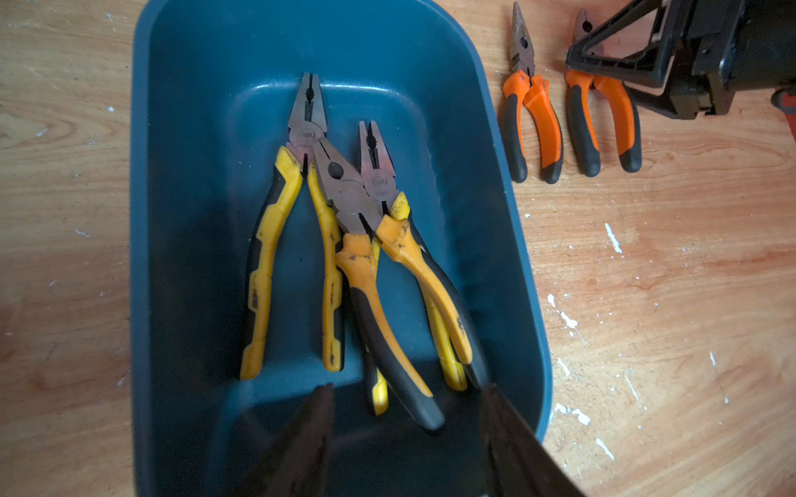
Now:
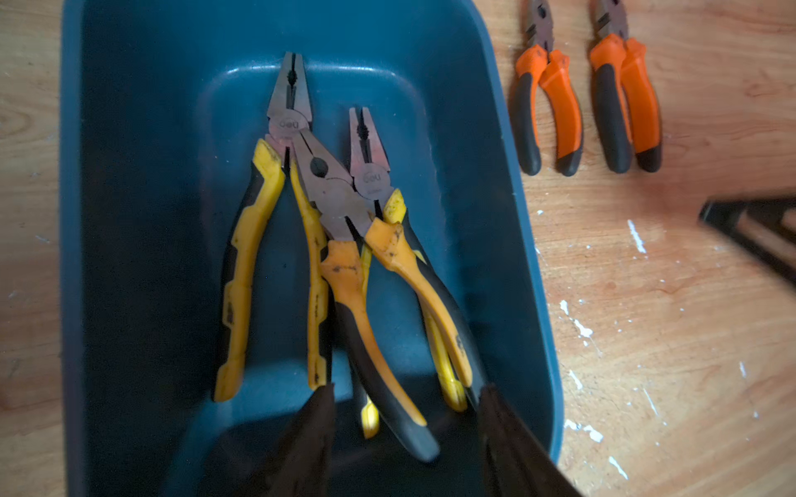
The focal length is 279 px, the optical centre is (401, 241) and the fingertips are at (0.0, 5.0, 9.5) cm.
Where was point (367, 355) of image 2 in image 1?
[380, 333]
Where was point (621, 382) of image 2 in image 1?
[605, 369]
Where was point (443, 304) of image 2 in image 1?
[445, 290]
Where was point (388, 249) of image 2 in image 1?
[397, 241]
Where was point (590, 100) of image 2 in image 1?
[567, 118]
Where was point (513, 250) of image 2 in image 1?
[506, 245]
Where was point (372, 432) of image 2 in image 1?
[382, 409]
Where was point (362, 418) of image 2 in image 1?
[373, 396]
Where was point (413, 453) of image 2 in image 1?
[421, 422]
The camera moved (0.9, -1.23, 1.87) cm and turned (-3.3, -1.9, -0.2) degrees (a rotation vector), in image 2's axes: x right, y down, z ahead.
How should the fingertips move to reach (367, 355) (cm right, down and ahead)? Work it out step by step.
In image 1: (380, 333)
Lens distortion: small
Corrected for the turn = (380, 333) rotated by (3.3, 1.9, 0.2) degrees = (389, 315)
Shift in y = 315 - 355 = -40 px
Pixels from centre = 315 - 241 = 74 px
Depth = (focal length * move down - pixels from centre * move ahead) / shift = (279 * (-1.23) - 74 * 1.87) / (-40) = (-343.17 - 138.38) / (-40) = -481.55 / (-40) = 12.0 cm
Right of the camera ≈ -1.5 cm
Down from the camera ≈ 4.6 cm
Offset = (right, down, depth) - fingertips = (-1.5, 4.6, 12.0) - (0.0, 5.0, 9.5) = (-1.5, -0.4, 2.5) cm
Between the fingers? no
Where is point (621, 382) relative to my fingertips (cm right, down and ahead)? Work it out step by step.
In image 1: (605, 369)
Lens distortion: small
Corrected for the turn = (605, 369) rotated by (3.3, 1.9, 0.2) degrees = (614, 354)
Shift in y = 354 - 382 = -28 px
Pixels from centre = 354 - 241 = 113 px
Depth = (focal length * move down - pixels from centre * move ahead) / shift = (279 * (-1.23) - 113 * 1.87) / (-28) = (-343.17 - 211.31) / (-28) = -554.48 / (-28) = 19.8 cm
Right of the camera ≈ 15.6 cm
Down from the camera ≈ 9.4 cm
Offset = (right, down, depth) - fingertips = (15.6, 9.4, 19.8) - (0.0, 5.0, 9.5) = (15.6, 4.4, 10.3) cm
Between the fingers? no
